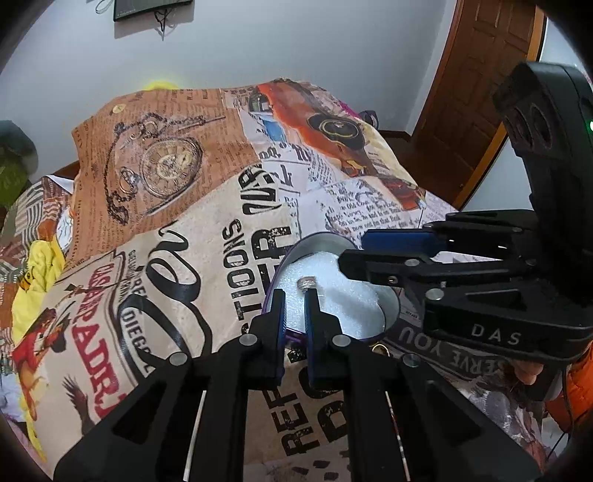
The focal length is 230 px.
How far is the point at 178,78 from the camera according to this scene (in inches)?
33.38

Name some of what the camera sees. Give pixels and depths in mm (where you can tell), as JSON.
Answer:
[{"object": "small ring", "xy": [306, 284]}, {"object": "heart-shaped tin", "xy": [389, 297], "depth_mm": 162}, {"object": "wooden door", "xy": [478, 89]}]

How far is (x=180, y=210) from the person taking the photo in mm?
323

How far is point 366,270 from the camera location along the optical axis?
12.2 centimetres

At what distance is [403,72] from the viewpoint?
1331 millimetres

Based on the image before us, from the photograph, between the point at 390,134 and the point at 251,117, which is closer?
the point at 251,117

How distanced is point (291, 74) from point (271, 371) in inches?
58.20

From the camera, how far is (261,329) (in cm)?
8.8

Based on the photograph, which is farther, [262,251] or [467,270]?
[262,251]

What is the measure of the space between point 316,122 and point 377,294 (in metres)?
0.515

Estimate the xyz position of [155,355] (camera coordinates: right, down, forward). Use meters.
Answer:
(-0.115, 0.095, 0.141)

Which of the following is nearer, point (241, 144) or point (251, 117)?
point (241, 144)

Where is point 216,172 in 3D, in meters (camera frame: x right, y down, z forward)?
(-0.129, -0.106, 0.340)

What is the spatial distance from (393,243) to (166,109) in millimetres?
498

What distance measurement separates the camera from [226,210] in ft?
0.751

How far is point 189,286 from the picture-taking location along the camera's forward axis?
19.3 cm

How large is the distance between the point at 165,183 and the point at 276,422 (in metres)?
0.395

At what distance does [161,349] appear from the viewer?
0.148 m
